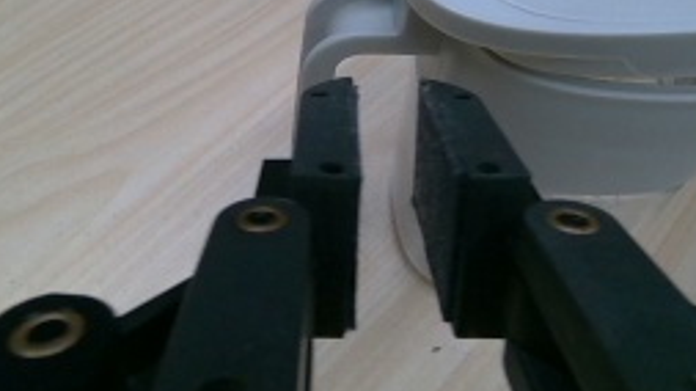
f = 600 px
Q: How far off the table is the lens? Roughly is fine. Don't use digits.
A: Nineteen centimetres.
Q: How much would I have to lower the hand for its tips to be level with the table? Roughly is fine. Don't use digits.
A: Ten centimetres.
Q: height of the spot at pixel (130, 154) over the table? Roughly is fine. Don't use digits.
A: Zero centimetres.
